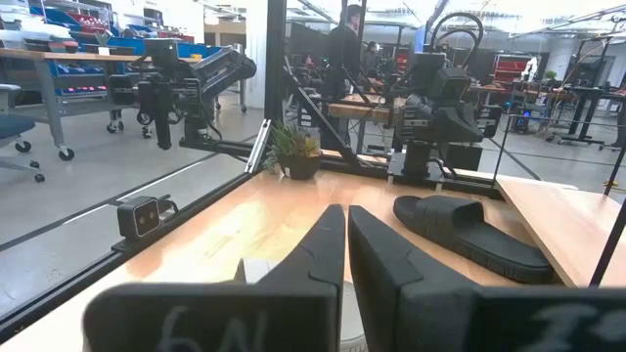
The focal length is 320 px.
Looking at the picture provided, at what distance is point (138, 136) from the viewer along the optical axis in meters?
3.694

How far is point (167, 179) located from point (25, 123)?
100.1 centimetres

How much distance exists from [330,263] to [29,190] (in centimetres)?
289.3

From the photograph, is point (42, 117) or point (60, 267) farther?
point (42, 117)

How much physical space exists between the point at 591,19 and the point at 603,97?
94.4 centimetres

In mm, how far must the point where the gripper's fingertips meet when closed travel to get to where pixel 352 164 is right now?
660

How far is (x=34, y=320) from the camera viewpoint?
1.006ft

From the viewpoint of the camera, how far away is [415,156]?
719 millimetres

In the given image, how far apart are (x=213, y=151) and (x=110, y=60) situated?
7.300ft

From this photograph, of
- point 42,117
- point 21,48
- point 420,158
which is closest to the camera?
point 420,158

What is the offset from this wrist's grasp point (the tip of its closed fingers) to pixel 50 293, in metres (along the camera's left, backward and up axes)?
(0.285, -0.222, -0.107)

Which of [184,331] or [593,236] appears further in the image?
[593,236]

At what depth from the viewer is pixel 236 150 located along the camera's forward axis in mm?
832

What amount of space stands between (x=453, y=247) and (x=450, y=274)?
1.459 ft

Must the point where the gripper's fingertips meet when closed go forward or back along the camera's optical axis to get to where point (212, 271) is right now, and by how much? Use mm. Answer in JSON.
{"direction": "forward", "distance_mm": 281}

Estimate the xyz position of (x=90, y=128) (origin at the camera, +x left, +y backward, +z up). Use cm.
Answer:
(272.2, -388.3, 56.0)

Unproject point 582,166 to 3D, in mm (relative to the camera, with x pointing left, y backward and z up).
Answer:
(-2935, -3417, 80)

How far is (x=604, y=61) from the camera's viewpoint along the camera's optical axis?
3.800 m

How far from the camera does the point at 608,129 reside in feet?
13.244

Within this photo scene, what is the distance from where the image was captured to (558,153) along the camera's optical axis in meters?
3.908

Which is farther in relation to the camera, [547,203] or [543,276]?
[547,203]

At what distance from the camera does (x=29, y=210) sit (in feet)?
6.332

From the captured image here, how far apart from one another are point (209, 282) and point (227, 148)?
52.3 cm

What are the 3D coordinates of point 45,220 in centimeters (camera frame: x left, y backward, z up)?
(154.7, -183.1, -27.0)

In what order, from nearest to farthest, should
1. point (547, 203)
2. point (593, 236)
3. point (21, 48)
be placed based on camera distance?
point (593, 236) → point (547, 203) → point (21, 48)

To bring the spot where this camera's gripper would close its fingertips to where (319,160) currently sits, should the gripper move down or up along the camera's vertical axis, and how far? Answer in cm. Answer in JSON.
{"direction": "up", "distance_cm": 4.8}

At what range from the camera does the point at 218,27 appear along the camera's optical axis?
4.370m
